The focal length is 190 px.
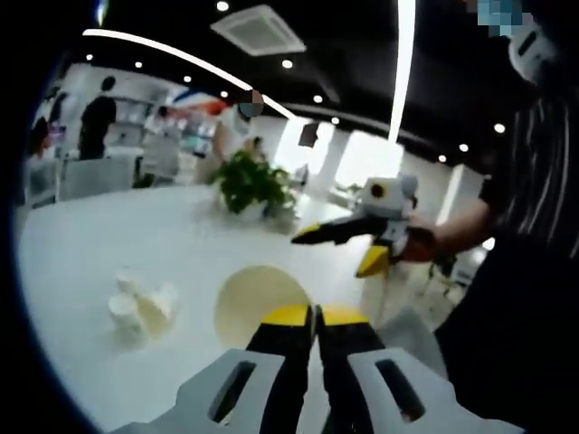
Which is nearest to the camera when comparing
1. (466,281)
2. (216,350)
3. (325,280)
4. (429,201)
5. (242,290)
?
(242,290)

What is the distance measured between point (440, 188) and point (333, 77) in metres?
4.031

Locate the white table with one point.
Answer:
[90, 253]

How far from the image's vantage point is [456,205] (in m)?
3.648

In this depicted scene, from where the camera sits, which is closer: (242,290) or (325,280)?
(242,290)

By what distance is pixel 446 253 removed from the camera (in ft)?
0.948

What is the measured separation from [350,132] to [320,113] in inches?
39.67

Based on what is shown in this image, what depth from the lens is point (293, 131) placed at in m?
5.327

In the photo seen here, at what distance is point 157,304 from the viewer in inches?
8.82

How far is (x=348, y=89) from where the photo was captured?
311.9cm

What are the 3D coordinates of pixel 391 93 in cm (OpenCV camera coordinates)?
(150.0, -238.1, 273.4)

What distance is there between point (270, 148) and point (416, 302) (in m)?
5.453

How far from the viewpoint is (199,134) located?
3987mm

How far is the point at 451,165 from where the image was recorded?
14.386 feet

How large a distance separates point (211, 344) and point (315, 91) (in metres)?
4.651

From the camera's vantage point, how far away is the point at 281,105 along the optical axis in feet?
15.697

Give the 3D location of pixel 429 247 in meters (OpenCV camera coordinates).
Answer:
(0.201, 0.042, 0.278)

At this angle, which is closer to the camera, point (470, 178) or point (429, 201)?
point (470, 178)
